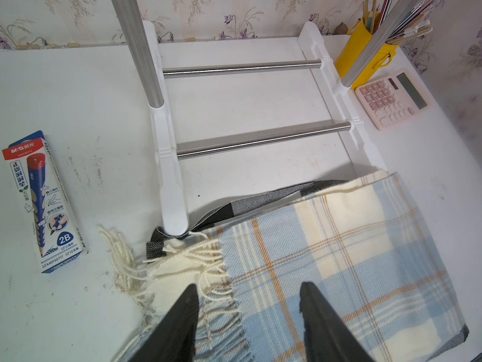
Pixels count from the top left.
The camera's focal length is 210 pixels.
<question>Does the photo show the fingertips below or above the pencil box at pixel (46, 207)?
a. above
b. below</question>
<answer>b. below</answer>
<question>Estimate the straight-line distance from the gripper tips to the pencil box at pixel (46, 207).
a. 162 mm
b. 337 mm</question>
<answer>b. 337 mm</answer>
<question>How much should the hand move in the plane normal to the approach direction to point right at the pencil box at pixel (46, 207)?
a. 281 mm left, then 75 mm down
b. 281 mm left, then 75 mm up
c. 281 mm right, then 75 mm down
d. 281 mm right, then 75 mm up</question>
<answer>a. 281 mm left, then 75 mm down</answer>
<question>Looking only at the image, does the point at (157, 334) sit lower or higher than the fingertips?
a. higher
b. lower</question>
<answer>b. lower</answer>
